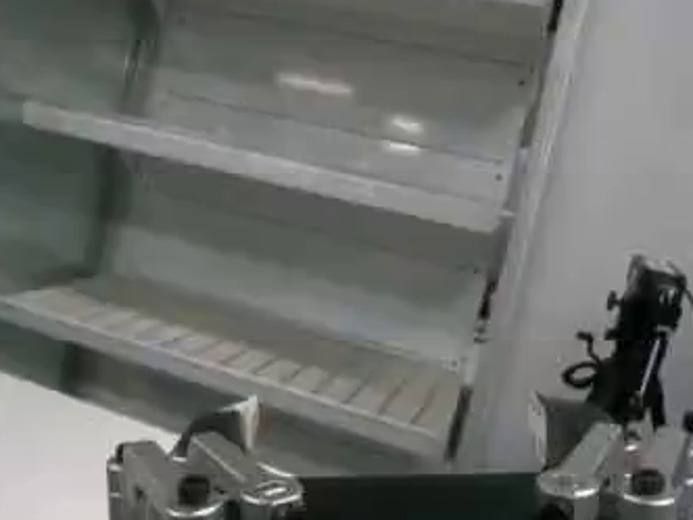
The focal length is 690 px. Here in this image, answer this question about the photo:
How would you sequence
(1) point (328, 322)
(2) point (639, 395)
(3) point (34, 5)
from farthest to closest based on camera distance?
(1) point (328, 322) > (3) point (34, 5) > (2) point (639, 395)

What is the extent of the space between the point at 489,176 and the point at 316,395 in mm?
589

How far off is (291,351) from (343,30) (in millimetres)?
688

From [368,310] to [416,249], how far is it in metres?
0.169

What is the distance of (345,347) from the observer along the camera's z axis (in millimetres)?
1458

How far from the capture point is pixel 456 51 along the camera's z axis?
4.645ft

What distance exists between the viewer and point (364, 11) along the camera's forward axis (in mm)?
1363

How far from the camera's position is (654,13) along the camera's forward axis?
1.441 metres

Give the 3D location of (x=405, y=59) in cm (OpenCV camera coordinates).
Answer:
(12.6, -41.9, 145.3)

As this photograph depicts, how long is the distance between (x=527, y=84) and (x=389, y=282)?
1.616ft

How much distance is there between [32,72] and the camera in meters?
1.332

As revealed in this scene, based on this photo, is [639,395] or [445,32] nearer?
[639,395]

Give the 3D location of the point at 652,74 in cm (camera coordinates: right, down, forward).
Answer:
(65.6, -39.7, 145.0)

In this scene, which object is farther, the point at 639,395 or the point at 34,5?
the point at 34,5

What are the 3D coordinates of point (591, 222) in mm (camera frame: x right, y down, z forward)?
(539, -82, 1493)

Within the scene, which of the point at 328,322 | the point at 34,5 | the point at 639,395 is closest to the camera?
the point at 639,395

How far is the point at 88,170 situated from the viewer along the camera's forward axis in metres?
1.558

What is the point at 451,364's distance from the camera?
1430mm

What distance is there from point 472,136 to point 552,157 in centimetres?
21.2

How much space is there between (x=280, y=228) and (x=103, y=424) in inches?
31.97

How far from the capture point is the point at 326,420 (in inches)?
44.45

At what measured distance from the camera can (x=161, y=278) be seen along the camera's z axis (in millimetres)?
1641
